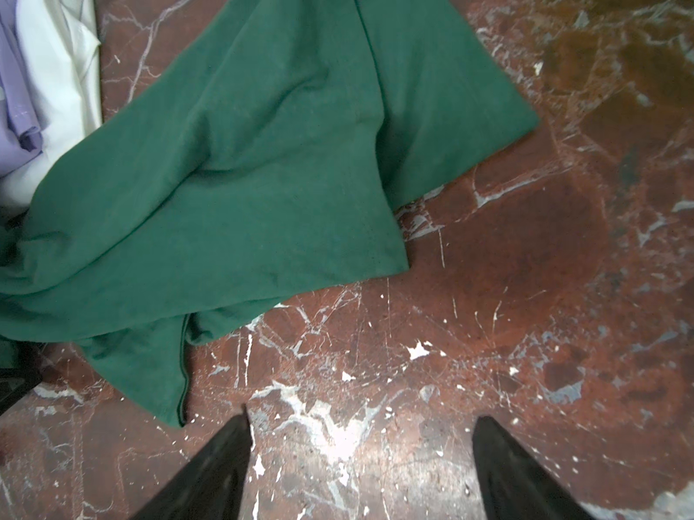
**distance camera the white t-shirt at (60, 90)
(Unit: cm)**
29.6 cm

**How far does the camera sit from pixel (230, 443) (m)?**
0.081 m

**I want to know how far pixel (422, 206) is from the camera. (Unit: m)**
0.181 m

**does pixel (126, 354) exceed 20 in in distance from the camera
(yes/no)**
no

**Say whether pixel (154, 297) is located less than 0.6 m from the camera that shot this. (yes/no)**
yes

